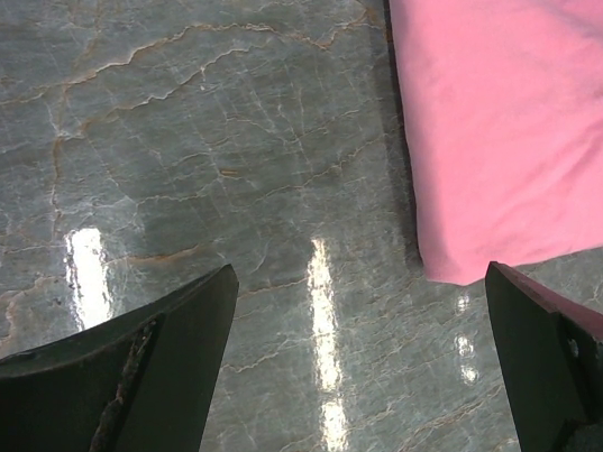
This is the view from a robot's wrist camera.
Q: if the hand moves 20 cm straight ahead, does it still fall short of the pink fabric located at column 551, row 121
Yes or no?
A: No
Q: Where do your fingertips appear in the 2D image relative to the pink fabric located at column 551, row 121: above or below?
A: Below
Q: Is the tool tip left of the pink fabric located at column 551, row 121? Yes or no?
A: Yes
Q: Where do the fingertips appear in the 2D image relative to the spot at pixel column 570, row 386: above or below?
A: Above
